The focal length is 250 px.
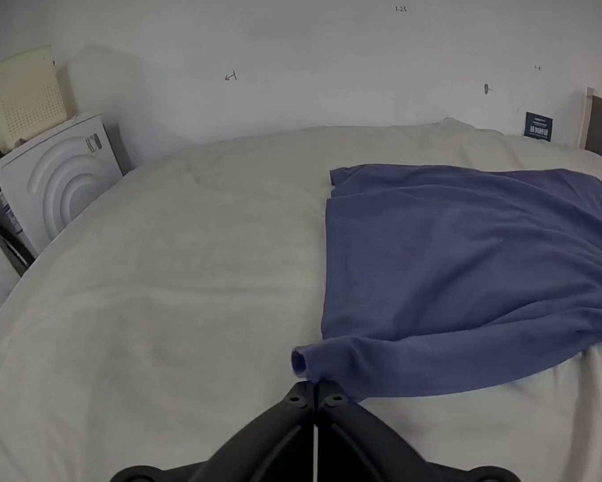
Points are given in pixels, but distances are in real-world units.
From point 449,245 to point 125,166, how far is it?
1.43 metres

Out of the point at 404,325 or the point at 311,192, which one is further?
the point at 311,192

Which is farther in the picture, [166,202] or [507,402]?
[166,202]

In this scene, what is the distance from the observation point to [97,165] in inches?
32.35

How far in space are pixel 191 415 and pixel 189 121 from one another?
110.6 centimetres

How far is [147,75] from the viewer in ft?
2.71

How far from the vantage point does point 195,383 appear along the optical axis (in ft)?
0.55

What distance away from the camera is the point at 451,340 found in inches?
5.38

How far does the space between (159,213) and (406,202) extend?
1.369ft

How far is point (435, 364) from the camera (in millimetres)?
126

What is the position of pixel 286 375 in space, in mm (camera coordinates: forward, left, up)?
(167, 11, -98)

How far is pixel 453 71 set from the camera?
0.71 m

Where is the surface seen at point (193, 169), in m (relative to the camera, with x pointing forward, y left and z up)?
(0.624, 0.283, 0.195)

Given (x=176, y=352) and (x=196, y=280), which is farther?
(x=196, y=280)

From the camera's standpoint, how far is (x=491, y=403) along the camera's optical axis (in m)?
0.12

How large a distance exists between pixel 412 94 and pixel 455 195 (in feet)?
2.38

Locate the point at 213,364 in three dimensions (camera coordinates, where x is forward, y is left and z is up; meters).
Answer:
(0.181, 0.072, -0.098)

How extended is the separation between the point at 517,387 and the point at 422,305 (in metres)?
0.10

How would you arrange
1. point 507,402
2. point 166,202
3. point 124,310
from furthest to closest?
point 166,202 > point 124,310 > point 507,402

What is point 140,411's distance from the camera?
0.15 m

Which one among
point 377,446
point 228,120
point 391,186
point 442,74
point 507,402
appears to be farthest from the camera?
point 228,120

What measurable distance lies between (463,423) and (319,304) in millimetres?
150

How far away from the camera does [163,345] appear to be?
0.656 feet
